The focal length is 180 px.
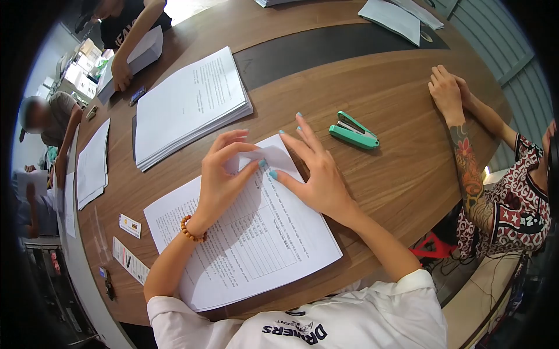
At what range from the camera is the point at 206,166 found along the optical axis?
21.7 centimetres

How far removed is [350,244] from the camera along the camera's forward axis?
28.6 centimetres

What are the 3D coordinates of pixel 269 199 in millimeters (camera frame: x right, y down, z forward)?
(-26, 32, 260)

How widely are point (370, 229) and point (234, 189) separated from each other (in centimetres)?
19.9

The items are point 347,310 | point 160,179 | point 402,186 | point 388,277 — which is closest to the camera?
point 347,310

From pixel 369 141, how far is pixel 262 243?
9.68 inches

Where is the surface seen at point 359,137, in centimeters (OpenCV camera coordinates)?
(12.6, -6.9, 29.3)

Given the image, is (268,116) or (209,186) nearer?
(209,186)

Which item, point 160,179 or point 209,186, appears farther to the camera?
point 160,179

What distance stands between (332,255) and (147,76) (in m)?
0.685

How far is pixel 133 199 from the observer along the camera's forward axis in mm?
312

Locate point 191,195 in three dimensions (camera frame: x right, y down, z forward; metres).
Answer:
(-0.159, 0.031, 0.268)

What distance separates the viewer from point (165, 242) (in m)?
0.255

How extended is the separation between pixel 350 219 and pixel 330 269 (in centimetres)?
11.4

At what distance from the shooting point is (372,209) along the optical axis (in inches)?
11.39

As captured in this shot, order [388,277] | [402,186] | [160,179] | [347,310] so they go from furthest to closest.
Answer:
[160,179], [402,186], [388,277], [347,310]

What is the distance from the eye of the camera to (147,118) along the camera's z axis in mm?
333

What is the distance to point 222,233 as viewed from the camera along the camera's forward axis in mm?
257

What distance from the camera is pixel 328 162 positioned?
237mm

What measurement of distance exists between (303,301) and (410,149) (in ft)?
1.195

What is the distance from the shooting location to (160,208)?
0.263m

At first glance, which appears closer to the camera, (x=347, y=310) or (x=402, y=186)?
(x=347, y=310)

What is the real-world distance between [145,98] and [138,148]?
15.8cm
